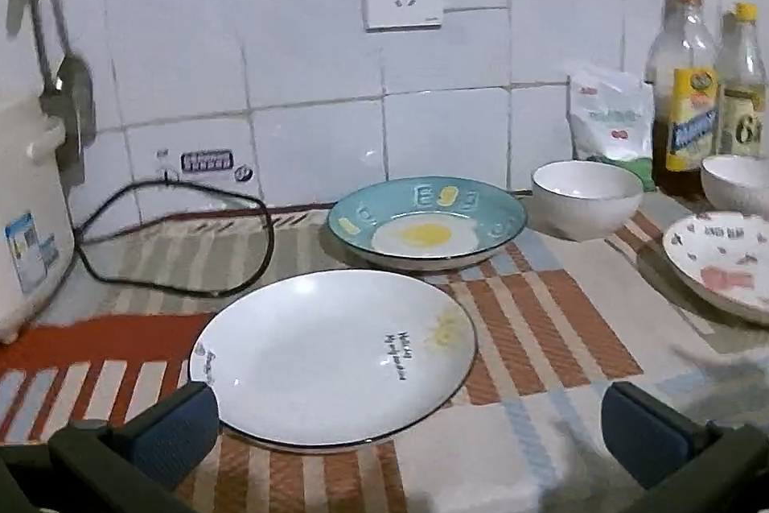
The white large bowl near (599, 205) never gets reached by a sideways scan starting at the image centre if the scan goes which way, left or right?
left
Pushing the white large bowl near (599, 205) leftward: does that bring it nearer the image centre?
yes
